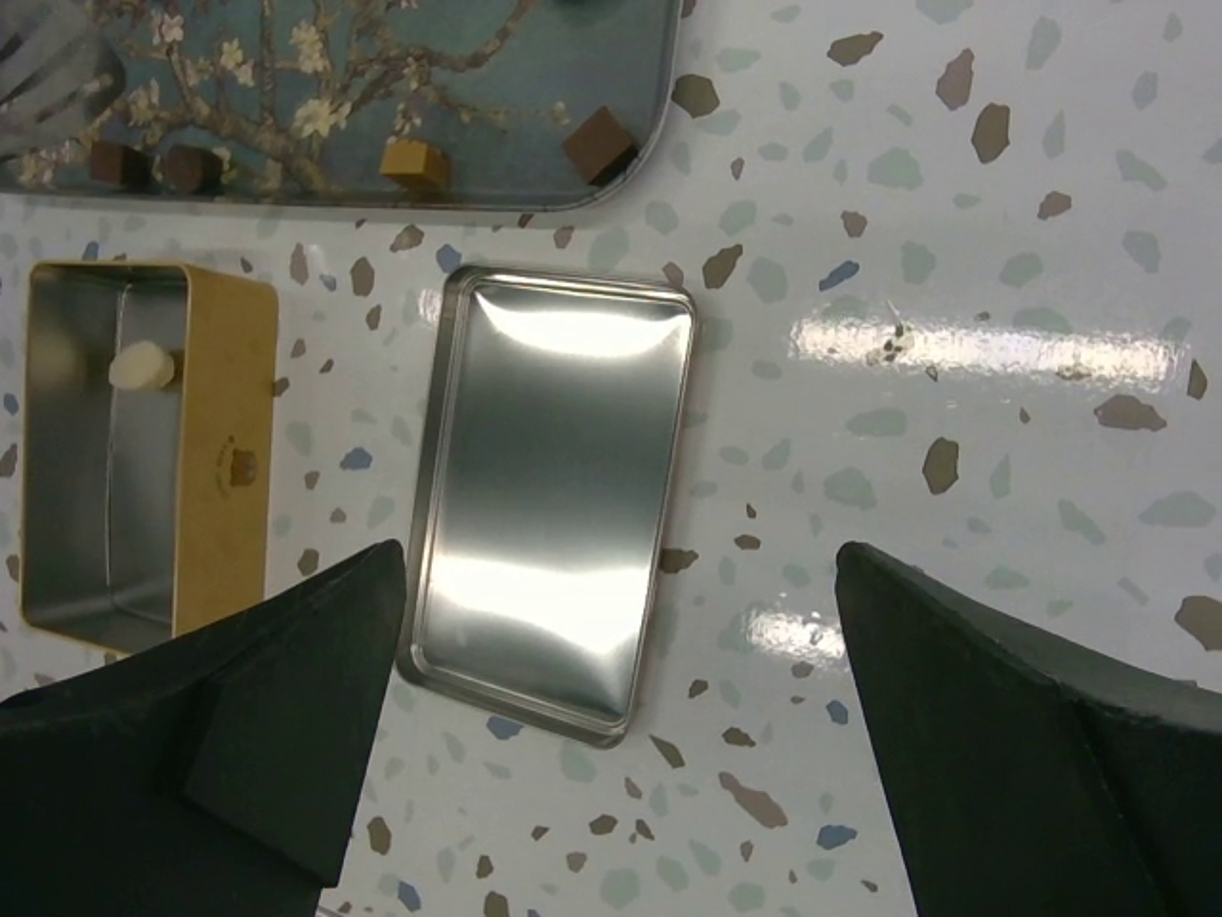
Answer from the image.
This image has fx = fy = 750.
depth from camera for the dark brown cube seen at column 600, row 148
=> approx. 29.3 cm
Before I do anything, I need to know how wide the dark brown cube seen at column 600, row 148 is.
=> approx. 2.3 cm
